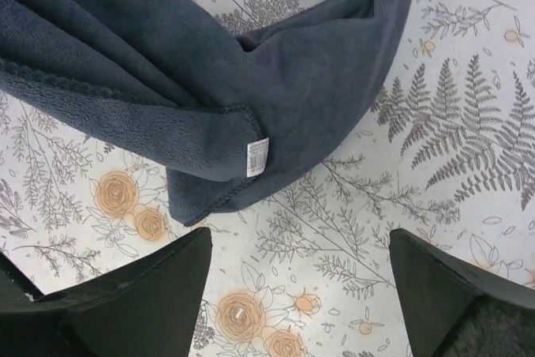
<question>hmm, the floral-print covering at (483, 158)... left of my hand or right?</question>
<answer>Right</answer>
<question>80 mm forward along the gripper axis — would that still leave it short of the dark grey-blue cloth towel at (181, 91)?</question>
<answer>Yep</answer>
<question>What distance along the pointing axis separates the jaws from the floral-print covering at (483, 158)?</question>
<answer>93 mm</answer>
<question>With respect to the gripper, is the dark grey-blue cloth towel at (181, 91) located on the left or on the right?</question>
<answer>Left</answer>
